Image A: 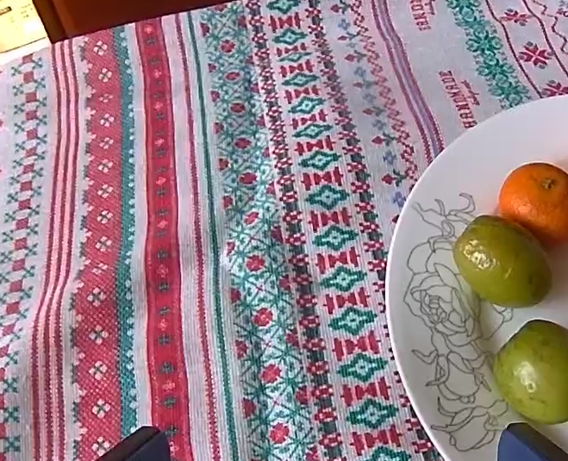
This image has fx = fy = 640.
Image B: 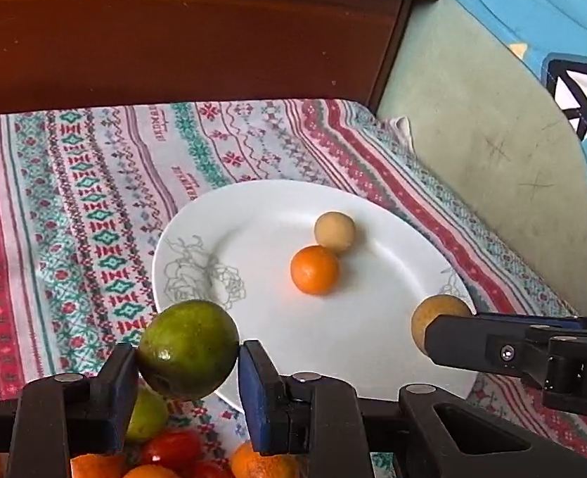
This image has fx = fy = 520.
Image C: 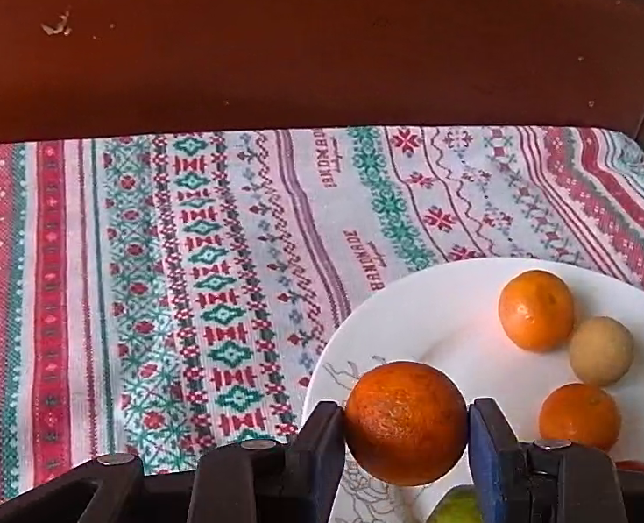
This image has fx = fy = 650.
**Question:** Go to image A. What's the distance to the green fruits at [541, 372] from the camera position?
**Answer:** It's about 17.6 cm away.

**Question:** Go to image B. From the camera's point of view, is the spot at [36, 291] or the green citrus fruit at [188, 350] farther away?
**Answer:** The spot at [36, 291] is more distant.

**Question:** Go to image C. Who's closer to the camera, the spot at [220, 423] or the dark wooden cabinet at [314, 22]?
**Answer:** The spot at [220, 423] is nearer the lens.

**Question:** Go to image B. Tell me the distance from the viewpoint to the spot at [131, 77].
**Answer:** It's roughly 39.3 cm from the lens.

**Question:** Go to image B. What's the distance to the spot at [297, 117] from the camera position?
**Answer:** It's roughly 46.7 cm from the lens.

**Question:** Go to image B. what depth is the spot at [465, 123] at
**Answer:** 45.4 cm, roughly.

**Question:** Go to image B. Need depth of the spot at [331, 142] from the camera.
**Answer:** It's about 46.2 cm away.

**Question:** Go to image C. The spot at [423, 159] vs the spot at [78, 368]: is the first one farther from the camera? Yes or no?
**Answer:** Yes

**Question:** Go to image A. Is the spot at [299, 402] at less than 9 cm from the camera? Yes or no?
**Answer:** No

